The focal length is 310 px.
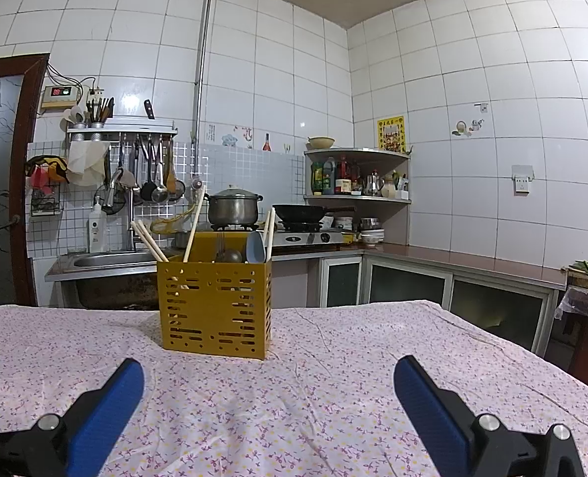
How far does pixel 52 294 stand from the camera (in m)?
1.18

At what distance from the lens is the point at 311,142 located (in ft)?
6.82

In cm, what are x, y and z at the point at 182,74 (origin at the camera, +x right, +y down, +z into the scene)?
(-62.5, -98.7, 153.4)

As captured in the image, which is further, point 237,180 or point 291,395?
point 237,180

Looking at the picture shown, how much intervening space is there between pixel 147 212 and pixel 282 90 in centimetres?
124.7

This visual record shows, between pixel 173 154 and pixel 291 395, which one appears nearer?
pixel 291 395

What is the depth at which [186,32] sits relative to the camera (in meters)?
1.50

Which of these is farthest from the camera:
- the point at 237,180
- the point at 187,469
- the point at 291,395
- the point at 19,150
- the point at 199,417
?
the point at 237,180

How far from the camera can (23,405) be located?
18.7 centimetres

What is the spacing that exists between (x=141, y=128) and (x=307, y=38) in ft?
5.11

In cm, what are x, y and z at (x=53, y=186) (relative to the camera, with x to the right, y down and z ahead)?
(-118.1, -30.0, 115.7)

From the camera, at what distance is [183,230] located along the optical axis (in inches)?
62.47

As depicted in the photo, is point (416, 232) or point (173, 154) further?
point (416, 232)

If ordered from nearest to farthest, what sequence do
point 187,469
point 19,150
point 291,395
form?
point 187,469, point 291,395, point 19,150

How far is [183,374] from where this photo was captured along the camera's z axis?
0.32 m

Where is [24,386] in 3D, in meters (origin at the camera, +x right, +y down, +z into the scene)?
(-0.313, 0.165, 0.217)

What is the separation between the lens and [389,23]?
6.504 feet

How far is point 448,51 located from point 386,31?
62.1 centimetres

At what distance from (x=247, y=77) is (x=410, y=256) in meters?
1.48

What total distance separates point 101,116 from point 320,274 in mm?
1373

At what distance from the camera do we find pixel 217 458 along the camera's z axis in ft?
0.62

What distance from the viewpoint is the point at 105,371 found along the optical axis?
299mm

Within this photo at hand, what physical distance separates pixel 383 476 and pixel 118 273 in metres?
0.99
